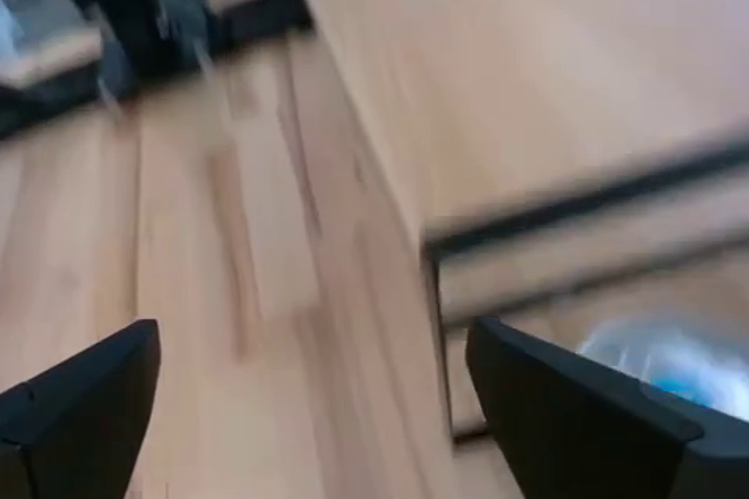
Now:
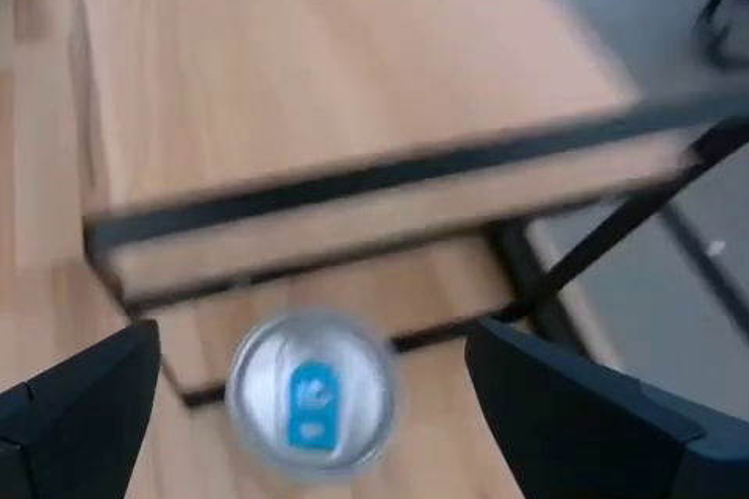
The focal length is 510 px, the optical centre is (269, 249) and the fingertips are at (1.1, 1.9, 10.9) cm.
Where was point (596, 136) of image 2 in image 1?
out of view
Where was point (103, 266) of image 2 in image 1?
[437, 277]
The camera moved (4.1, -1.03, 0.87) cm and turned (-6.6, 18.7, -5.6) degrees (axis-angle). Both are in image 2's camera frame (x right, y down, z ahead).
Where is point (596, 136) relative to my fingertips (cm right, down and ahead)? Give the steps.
Same point in image 1: out of view, so can't triangulate
Depth by eye ~ 13.9 cm
Right of the camera = (x - centre x) * depth / focal length = (596 - 269) * 13.9 / 510 = 8.9 cm
Down from the camera = (y - centre y) * depth / focal length = (136 - 249) * 13.9 / 510 = -3.1 cm
Offset = (right, down, depth) - fingertips = (8.9, -3.1, 13.9) - (1.1, 1.9, 10.9) = (7.8, -5.0, 3.0) cm
If I closed now, would that point be between the fingertips? no
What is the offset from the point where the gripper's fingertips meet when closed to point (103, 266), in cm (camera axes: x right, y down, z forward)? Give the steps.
Same point in image 1: (437, 277)
Lens distortion: small
With the camera's turn undone = (437, 277) rotated by (6.6, -18.7, 5.6) degrees = (264, 225)
Parallax in x = 264 - 103 = 161 px
Pixels from centre = 264 - 269 = -5 px
Depth = (focal length * move right - pixels from centre * move ahead) / parallax = (510 * 4.1 - (-5) * 0.87) / 161 = (2091 - (-4.35)) / 161 = 2095.35 / 161 = 13.0 cm
Right of the camera = (x - centre x) * depth / focal length = (103 - 269) * 13.0 / 510 = -4.2 cm
Down from the camera = (y - centre y) * depth / focal length = (266 - 249) * 13.0 / 510 = 0.4 cm
Offset = (right, down, depth) - fingertips = (-4.2, 0.4, 13.0) - (1.1, 1.9, 10.9) = (-5.3, -1.5, 2.1) cm
If I closed now, would that point be between the fingertips? no
